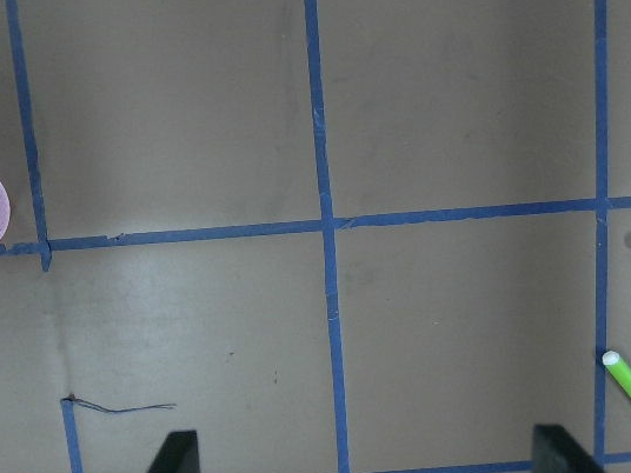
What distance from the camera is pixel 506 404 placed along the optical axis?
498mm

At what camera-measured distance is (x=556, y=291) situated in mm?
483

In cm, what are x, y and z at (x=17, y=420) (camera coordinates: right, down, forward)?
(-27.2, 16.8, 49.9)

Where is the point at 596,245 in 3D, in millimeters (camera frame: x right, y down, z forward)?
(246, 8, 477)

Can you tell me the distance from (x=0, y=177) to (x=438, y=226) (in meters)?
0.377

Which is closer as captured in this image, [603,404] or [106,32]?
[106,32]

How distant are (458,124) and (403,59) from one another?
71mm

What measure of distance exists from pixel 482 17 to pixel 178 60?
0.829 ft

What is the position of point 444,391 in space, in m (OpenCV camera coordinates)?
(0.117, 0.141, 0.496)

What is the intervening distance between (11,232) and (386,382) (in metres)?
0.355

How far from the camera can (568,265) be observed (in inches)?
18.88

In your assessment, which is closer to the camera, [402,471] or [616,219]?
[616,219]

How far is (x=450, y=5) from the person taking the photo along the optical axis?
45.0 centimetres

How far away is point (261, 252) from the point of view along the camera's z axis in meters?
0.478

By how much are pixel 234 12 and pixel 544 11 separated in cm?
25.4

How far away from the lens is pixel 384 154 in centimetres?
46.6

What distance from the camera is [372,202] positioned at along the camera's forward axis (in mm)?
472

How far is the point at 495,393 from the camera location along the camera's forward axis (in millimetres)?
496

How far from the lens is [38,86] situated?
45.8cm

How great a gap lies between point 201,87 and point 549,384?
403 mm

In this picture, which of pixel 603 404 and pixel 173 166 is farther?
pixel 603 404
